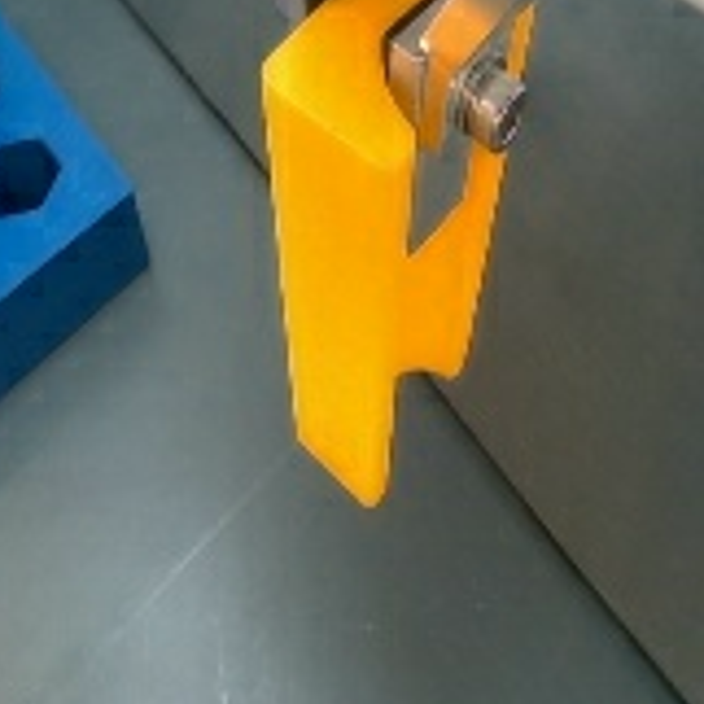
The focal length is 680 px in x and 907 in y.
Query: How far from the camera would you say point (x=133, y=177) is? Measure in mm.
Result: Estimated at 419 millimeters.
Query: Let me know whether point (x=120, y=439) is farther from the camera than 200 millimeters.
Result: Yes
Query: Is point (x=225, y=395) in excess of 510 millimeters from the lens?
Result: No
